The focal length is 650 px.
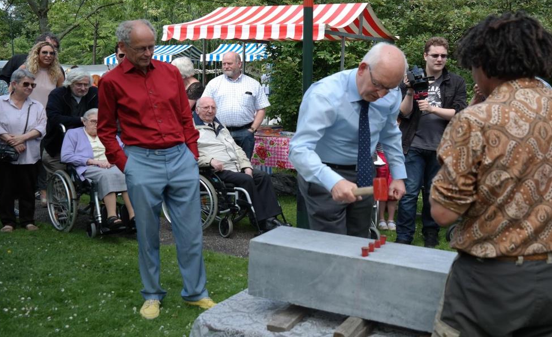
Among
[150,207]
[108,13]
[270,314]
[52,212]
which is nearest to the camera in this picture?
[270,314]

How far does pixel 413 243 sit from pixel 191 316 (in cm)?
295

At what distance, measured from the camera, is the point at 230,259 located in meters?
6.20

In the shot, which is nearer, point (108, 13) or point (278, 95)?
point (278, 95)

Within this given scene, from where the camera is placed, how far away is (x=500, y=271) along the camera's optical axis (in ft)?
7.11

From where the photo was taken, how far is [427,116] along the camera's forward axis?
631 cm

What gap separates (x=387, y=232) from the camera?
7458 mm

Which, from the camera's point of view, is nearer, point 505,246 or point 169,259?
point 505,246

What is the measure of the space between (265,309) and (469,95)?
6.99m

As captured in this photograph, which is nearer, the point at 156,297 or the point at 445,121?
the point at 156,297

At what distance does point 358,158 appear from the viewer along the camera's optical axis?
3.73 meters

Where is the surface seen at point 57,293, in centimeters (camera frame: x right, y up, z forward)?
(-175, -100, 520)

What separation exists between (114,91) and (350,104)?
168 cm

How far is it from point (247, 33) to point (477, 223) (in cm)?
775

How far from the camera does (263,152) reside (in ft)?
29.9

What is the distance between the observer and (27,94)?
23.4 feet

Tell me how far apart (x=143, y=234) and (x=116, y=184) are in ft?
8.14

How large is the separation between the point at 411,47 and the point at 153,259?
8174 mm

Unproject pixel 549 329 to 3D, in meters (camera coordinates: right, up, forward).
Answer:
(0.93, -0.55, 2.19)

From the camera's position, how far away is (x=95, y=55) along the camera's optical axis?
32.9 meters

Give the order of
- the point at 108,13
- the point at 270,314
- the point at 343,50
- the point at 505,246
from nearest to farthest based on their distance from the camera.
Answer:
the point at 505,246, the point at 270,314, the point at 343,50, the point at 108,13

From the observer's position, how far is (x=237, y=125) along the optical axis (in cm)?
831

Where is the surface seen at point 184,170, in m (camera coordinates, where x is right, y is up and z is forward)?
(-0.64, -0.01, 4.56)
